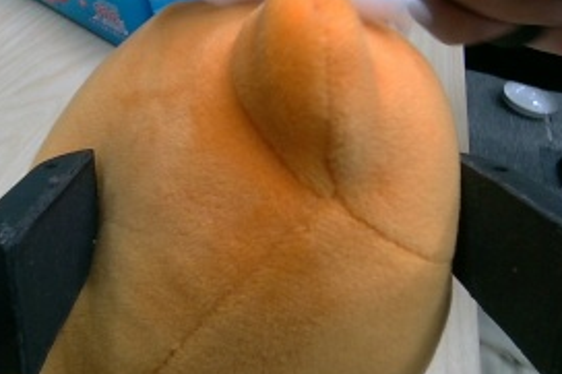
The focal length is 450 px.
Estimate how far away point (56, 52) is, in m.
0.292
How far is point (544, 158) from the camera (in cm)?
129.0
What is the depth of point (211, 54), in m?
0.080
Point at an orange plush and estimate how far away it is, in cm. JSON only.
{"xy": [261, 118], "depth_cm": 7.2}
